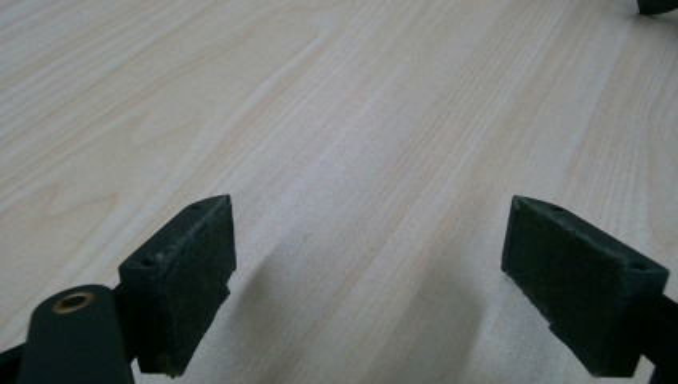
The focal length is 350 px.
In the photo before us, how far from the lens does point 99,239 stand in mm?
118

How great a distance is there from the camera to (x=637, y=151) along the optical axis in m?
0.139

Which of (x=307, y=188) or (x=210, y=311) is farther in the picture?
(x=307, y=188)

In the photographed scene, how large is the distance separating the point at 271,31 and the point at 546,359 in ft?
0.566

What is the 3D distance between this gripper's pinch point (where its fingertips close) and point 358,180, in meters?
0.021

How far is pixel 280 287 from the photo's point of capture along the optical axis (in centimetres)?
11.1

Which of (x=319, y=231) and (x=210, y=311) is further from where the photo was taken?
(x=319, y=231)

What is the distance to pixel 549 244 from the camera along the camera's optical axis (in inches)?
3.08

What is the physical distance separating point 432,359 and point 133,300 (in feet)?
0.268

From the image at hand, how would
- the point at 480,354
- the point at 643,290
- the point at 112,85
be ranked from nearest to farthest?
the point at 643,290
the point at 480,354
the point at 112,85

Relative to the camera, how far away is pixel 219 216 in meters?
0.085

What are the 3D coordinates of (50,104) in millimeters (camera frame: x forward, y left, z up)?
(145, 122, 37)

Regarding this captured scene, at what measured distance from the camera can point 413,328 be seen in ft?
0.348

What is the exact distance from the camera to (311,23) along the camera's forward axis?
0.563ft

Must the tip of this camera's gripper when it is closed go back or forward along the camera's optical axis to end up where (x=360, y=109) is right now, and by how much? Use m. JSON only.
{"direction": "forward", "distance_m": 0.032}

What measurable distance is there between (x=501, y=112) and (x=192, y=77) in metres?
0.135

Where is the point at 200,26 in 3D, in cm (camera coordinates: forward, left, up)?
(17.0, 6.8, 8.2)

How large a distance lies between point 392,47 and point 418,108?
38 mm

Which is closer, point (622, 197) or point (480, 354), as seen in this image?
point (480, 354)

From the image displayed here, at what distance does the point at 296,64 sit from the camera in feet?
0.517

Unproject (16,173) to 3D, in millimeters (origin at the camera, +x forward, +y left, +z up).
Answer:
(129, 121, 7)

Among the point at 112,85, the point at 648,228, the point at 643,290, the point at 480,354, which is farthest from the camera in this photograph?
the point at 112,85

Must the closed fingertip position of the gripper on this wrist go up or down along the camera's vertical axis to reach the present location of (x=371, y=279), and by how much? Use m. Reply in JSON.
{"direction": "down", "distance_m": 0.021}

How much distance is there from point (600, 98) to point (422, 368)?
139 millimetres

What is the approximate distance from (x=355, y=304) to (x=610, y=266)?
67mm

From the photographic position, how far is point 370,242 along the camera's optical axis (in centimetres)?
11.9

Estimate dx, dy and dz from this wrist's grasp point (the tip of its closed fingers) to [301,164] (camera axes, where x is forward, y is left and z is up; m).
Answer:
(0.020, 0.024, 0.018)
